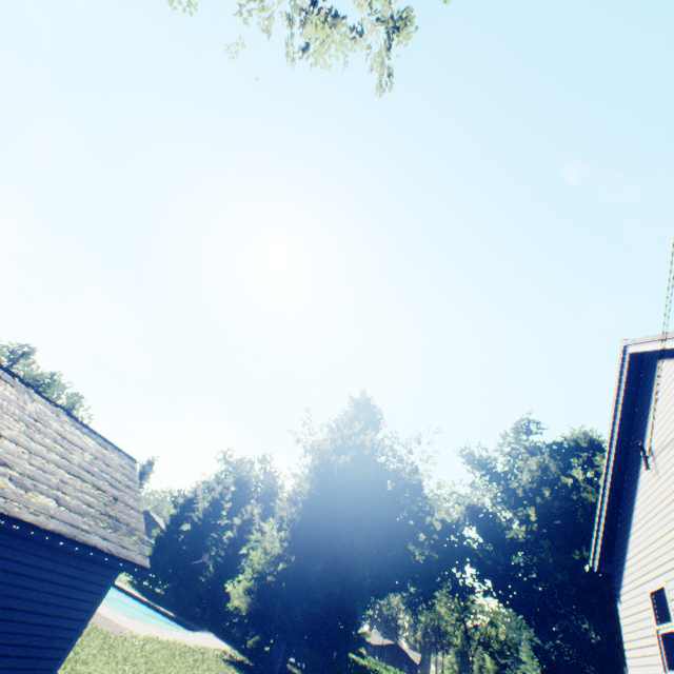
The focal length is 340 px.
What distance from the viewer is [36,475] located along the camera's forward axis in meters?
7.07

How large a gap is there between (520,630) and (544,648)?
331 centimetres

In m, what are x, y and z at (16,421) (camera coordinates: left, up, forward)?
(7.03, -1.86, 7.39)

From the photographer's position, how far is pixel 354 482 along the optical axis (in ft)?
102

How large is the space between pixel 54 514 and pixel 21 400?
112 inches

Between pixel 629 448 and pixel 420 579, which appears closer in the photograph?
pixel 629 448

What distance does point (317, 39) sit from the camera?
11258mm

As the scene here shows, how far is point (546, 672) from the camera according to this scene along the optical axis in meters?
43.0

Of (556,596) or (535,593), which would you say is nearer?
(556,596)

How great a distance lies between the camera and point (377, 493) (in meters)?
29.1

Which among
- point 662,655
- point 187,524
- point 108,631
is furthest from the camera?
point 187,524

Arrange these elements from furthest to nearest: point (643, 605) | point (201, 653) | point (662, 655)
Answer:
point (201, 653)
point (643, 605)
point (662, 655)

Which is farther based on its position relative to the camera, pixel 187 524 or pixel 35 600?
pixel 187 524

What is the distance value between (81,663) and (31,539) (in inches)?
408

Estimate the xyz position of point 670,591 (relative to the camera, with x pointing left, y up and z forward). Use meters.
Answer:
(-7.07, -5.39, 7.14)

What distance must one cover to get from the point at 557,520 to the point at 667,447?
33.8 metres

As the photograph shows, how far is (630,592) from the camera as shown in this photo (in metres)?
8.81

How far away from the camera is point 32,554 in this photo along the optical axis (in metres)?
6.60

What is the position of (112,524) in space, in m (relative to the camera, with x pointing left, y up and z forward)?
(5.60, -4.68, 8.39)

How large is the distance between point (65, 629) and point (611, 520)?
14245mm

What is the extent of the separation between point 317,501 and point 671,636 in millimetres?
25280

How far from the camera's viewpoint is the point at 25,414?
7785 mm

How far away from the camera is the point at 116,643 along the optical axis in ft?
52.0
